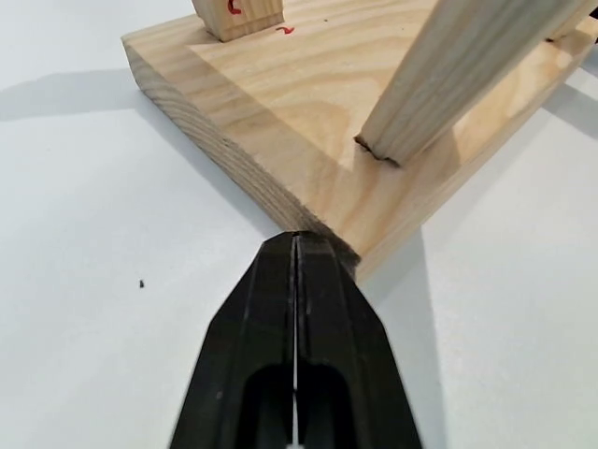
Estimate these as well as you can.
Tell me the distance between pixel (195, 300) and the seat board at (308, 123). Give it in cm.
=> Around 8.4 centimeters, point to point.
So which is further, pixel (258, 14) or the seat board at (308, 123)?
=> Farther: pixel (258, 14)
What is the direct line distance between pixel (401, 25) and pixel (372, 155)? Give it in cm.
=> 12.0 centimeters
